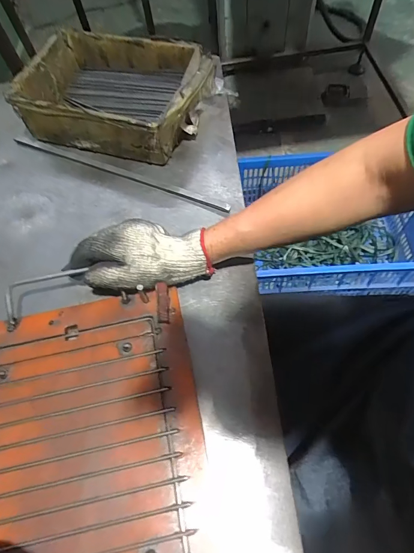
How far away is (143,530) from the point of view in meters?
0.30

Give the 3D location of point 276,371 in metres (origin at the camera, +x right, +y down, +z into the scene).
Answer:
(0.095, 0.130, 0.474)

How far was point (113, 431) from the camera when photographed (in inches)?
13.24

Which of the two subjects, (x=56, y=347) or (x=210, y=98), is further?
(x=210, y=98)

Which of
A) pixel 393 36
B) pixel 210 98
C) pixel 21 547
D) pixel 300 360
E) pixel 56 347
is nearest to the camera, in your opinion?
pixel 21 547

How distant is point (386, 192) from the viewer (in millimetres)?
321

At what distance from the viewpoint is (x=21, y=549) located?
0.30 meters

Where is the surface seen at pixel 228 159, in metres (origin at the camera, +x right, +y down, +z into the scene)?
(0.031, -0.170, 0.504)

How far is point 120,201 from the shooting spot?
0.48 m

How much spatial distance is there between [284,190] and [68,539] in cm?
37.5

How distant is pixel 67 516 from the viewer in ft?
1.01

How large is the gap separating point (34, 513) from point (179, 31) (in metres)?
2.65

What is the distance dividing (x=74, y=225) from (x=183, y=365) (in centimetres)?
24.5

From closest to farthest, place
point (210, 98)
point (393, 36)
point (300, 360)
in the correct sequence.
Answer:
point (300, 360), point (210, 98), point (393, 36)

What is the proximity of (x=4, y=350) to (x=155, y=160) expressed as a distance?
313mm

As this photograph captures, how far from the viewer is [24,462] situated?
328 mm

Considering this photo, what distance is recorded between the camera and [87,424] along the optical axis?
34.1 centimetres

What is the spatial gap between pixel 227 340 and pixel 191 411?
0.09 metres

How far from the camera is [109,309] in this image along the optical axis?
0.40 m

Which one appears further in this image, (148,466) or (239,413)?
(239,413)

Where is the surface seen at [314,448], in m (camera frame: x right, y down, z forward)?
(0.133, 0.213, 0.430)

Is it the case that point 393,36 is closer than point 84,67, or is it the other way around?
point 84,67

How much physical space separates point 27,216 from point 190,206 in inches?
8.96
